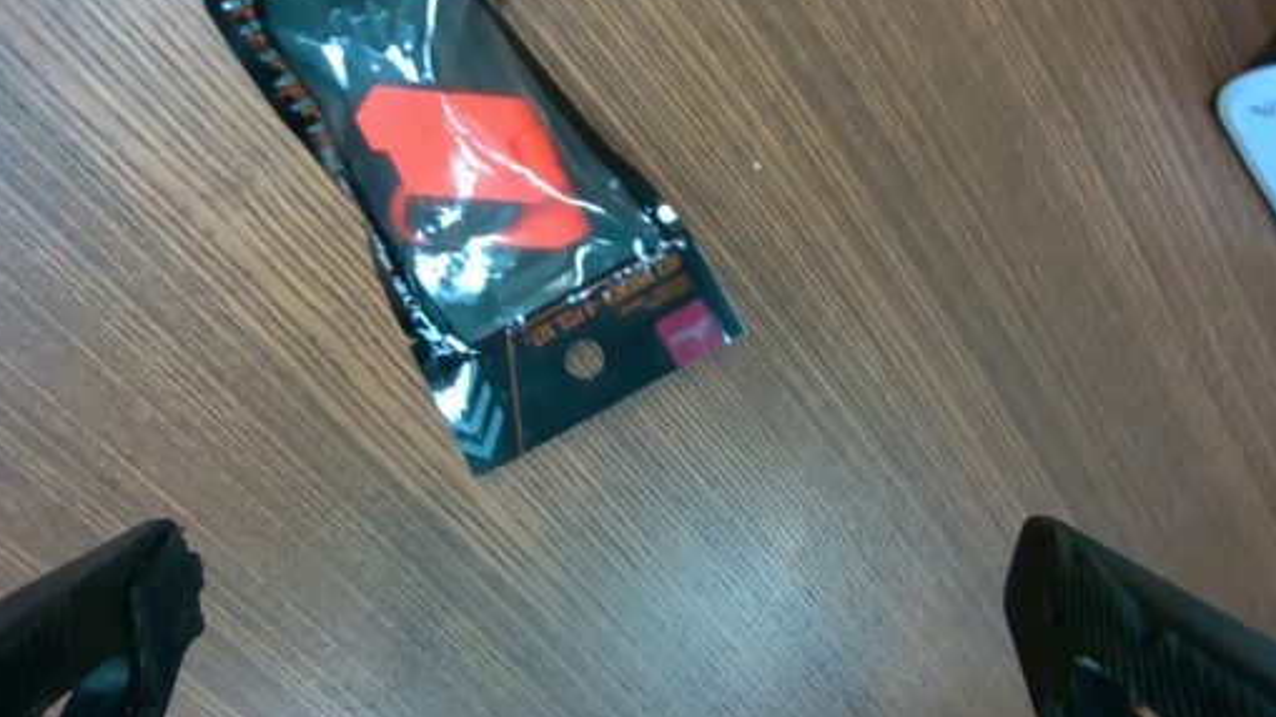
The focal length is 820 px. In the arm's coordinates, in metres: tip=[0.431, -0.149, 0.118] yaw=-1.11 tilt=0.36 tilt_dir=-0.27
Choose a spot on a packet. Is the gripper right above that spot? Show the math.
Packet: pixel (560, 302)
Spot straight below the gripper: (489, 325)
Gap right in the picture ~ 0.017 m
Gap up in the picture ~ 0.006 m
Picture right, in the arm's axes = (cos(yaw), sin(yaw)) = (cos(-1.11), sin(-1.11)) = (0.445, -0.896)
Picture up, in the arm's axes = (-sin(yaw), cos(yaw)) = (0.896, 0.445)
Move = gap right * picture right + gap up * picture up = 0.017 * (0.445, -0.896) + 0.006 * (0.896, 0.445) = (0.013, -0.013) m
Target = tip + move = (0.431, -0.149) + (0.013, -0.013) = (0.444, -0.162) m
Distance to move = sqrt(0.013**2 + (-0.013)**2) = 0.018 m
Lined up (within 0.02 m)? 0.018 < 0.02, so yes
